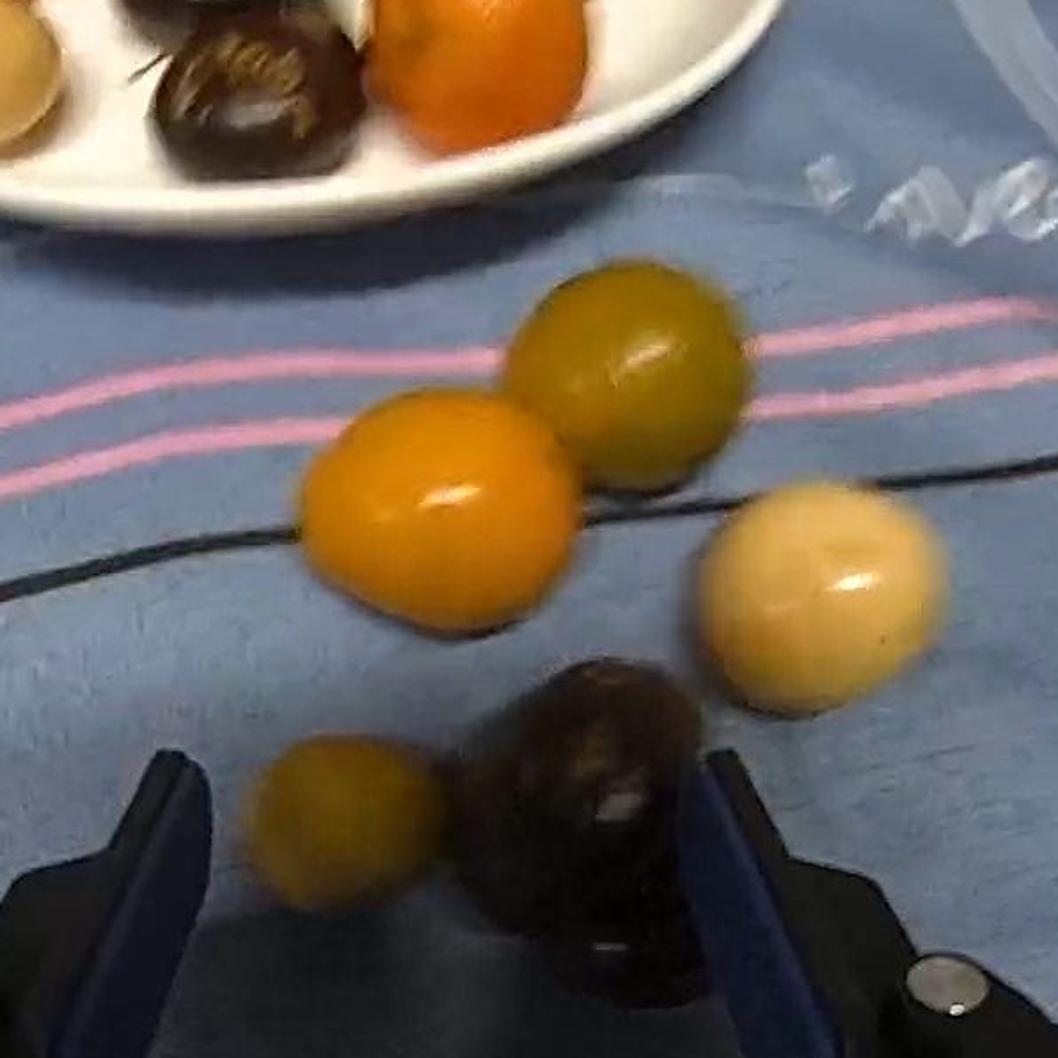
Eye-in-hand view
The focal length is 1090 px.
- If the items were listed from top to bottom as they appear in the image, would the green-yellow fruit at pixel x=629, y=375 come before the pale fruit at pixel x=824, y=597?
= yes
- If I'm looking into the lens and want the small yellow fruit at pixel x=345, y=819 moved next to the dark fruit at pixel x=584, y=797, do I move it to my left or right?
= left
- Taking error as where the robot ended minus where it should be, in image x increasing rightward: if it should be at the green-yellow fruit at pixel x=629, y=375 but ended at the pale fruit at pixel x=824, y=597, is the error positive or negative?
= positive
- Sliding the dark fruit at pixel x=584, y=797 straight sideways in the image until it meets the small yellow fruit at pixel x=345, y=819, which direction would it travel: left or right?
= left
